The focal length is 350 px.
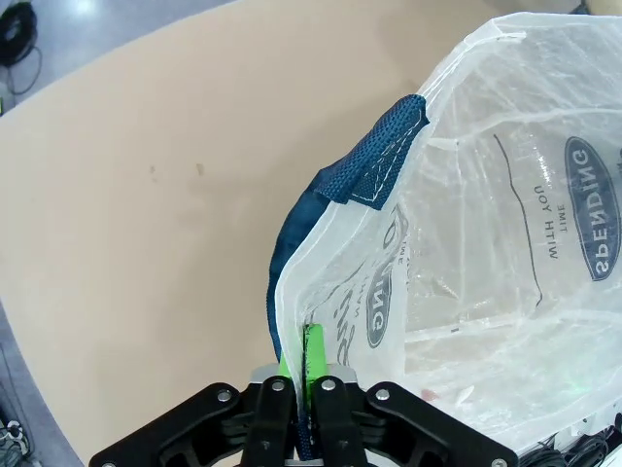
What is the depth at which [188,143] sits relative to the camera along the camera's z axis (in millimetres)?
366

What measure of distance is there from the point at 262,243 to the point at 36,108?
380 millimetres

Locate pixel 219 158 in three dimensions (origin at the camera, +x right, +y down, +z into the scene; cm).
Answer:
(-11.0, -10.4, 37.0)

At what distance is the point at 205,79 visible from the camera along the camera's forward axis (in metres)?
0.356

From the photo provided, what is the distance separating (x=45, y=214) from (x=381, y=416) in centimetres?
47.6

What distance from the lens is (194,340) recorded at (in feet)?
1.301

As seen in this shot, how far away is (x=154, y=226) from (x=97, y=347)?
0.619ft

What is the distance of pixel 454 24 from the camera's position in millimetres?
356

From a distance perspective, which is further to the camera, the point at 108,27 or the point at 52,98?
the point at 108,27

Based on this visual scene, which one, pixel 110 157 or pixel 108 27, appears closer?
pixel 110 157

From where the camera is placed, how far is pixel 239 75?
35.8cm

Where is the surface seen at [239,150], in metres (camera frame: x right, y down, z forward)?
(-0.087, -0.112, 0.370)

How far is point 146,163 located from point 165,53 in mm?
138

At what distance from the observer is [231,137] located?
0.368 metres

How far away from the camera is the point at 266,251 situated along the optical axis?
387 mm

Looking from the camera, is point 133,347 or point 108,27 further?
point 108,27

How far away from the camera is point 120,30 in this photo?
3.284ft

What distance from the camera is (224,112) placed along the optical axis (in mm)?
363

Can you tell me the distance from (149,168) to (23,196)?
0.210 m

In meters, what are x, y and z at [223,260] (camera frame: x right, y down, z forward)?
(-0.107, 0.010, 0.386)

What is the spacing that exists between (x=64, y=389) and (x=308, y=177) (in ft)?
1.528
